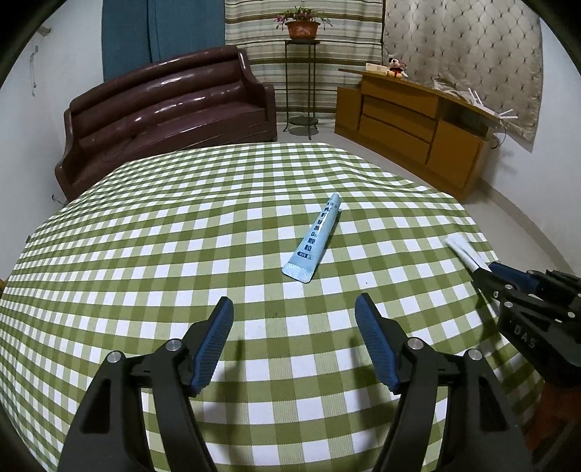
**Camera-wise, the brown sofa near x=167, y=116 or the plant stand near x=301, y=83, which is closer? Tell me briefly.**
Going with the brown sofa.

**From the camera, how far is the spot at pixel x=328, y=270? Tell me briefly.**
About 175 mm.

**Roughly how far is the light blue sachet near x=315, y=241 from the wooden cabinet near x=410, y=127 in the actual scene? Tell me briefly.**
1525 mm

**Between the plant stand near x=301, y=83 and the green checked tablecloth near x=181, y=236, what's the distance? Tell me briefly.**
That's roughly 2050 mm.

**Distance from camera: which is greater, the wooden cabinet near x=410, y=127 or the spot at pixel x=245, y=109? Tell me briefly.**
The spot at pixel x=245, y=109 sits farther back.

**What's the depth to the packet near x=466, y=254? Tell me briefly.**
Maybe 169 mm.

